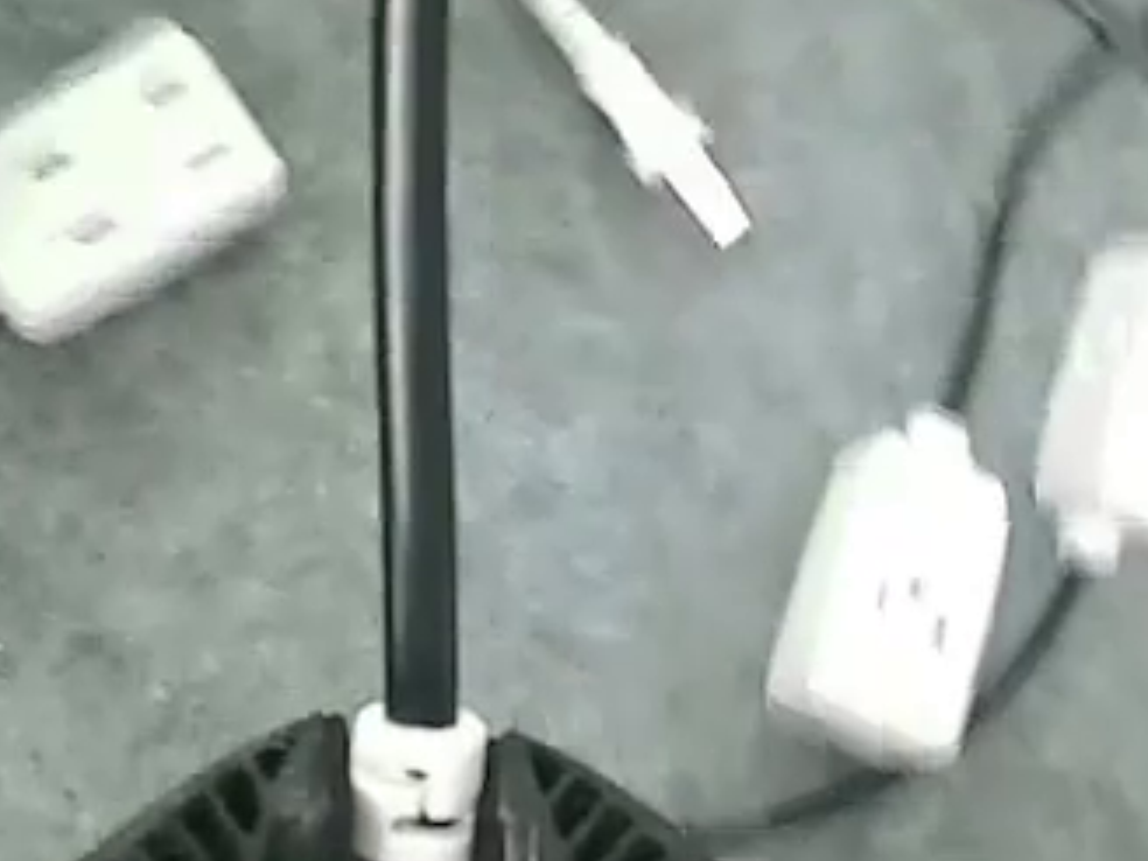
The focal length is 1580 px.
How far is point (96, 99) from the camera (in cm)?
25.5
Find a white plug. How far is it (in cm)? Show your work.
Pixel: (134, 162)
Endpoints: (25, 106), (149, 293)
Size in pixels = √((149 - 25)² + (293 - 106)²) = 224 px
Actual size ≈ 3.5 cm
Depth = focal length · actual size / size in pixels = 1580 · 3.5 / 224 = 24.7 cm
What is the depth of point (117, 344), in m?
0.271
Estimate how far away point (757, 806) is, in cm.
28.6
